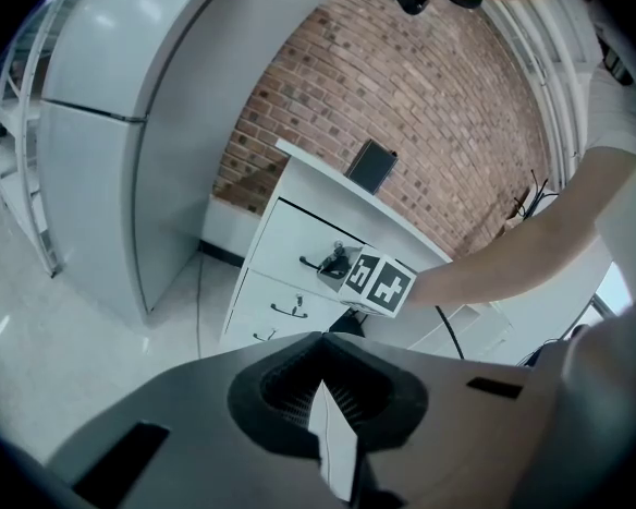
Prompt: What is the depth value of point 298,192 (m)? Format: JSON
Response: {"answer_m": 0.296}

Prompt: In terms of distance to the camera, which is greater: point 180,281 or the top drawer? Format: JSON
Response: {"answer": "point 180,281"}

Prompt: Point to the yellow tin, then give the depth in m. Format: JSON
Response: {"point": null, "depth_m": null}

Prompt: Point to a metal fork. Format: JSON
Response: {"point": null}

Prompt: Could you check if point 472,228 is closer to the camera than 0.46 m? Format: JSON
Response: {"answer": false}

